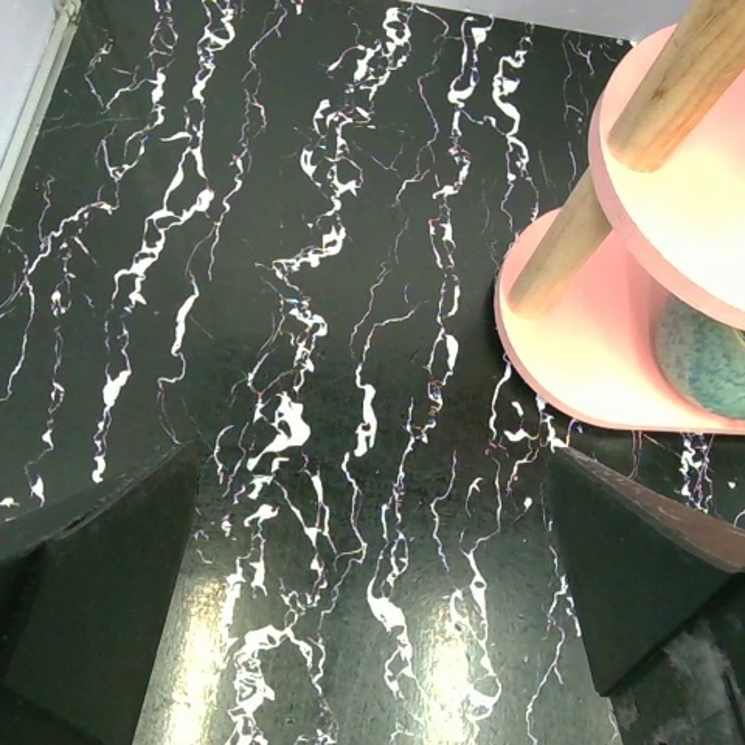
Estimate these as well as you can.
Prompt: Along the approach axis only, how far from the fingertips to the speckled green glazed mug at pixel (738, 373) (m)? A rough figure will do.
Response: 0.15m.

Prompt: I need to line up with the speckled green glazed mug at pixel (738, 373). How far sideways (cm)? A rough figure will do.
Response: Right by 22cm.

